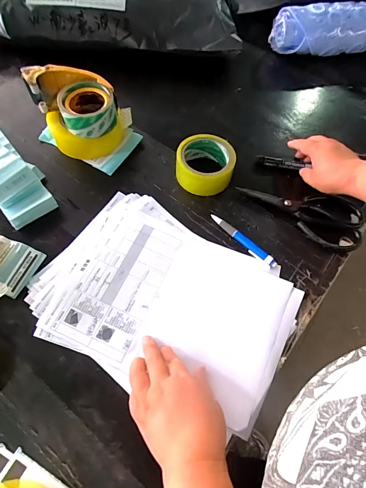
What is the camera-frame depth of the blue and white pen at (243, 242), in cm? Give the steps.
Opposite edges: (210, 215), (280, 270)
True size across the line of sight ≈ 13.8 cm
Size in the image = √((280 - 210)² + (270 - 215)²) = 89 px
Focal length ≈ 320 px
Distance = focal length · true size / size in the image = 320 · 13.8 / 89 = 49.6 cm
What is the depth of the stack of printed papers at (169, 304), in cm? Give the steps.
Opposite edges: (33, 277), (261, 407)
True size across the line of sight ≈ 37.1 cm
Size in the image = √((261 - 33)² + (407 - 277)²) = 262 px
Distance = focal length · true size / size in the image = 320 · 37.1 / 262 = 45.3 cm
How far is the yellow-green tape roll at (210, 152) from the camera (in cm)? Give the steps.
Opposite edges: (205, 134), (205, 196)
True size across the line of sight ≈ 10.7 cm
Size in the image = 196 - 134 = 62 px
Distance = focal length · true size / size in the image = 320 · 10.7 / 62 = 55.2 cm
